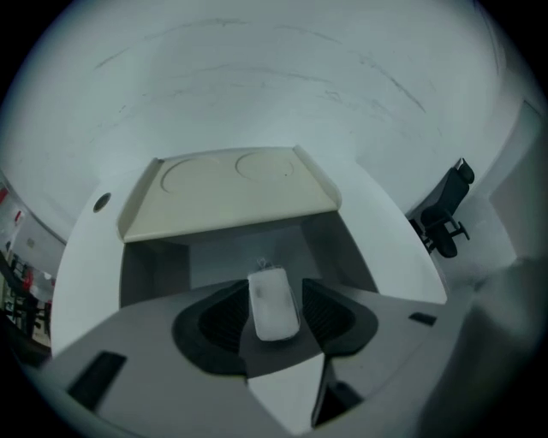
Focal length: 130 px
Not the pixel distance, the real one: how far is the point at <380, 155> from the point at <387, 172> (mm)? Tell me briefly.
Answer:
My estimate is 163 millimetres.
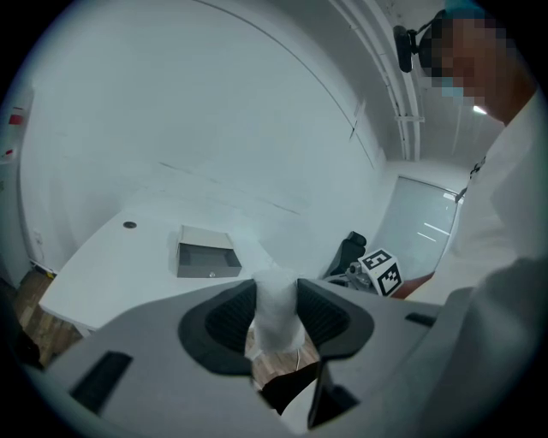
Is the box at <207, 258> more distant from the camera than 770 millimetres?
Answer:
No.
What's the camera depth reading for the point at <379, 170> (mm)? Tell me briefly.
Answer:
Approximately 1535 millimetres.
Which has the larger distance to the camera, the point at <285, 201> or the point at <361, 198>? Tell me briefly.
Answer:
The more distant is the point at <361, 198>.
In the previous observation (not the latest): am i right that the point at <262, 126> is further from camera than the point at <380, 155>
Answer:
No.
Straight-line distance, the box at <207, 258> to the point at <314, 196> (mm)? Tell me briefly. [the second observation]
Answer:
Straight line: 883 millimetres.
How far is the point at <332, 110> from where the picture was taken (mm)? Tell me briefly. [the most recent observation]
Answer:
796 millimetres from the camera.
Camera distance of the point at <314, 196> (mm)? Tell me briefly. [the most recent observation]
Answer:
Somewhere near 1020 millimetres.
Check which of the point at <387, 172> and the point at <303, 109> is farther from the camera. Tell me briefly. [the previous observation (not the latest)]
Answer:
The point at <387, 172> is further.
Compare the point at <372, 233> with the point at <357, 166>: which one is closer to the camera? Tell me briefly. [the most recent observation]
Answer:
The point at <357, 166> is the nearer one.
